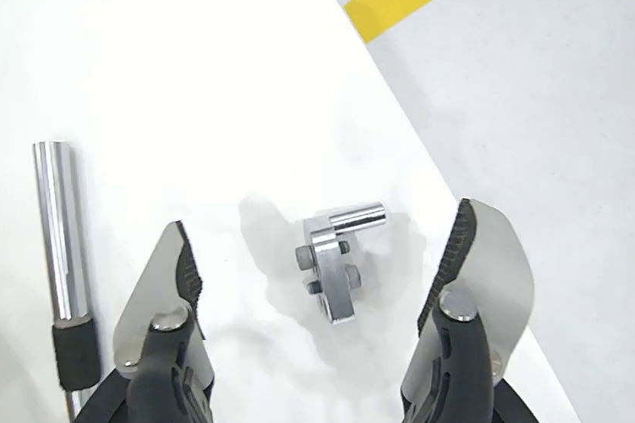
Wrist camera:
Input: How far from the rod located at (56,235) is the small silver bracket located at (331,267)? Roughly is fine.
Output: 133 mm.
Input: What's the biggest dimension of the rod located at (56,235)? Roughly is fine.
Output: 121 mm.
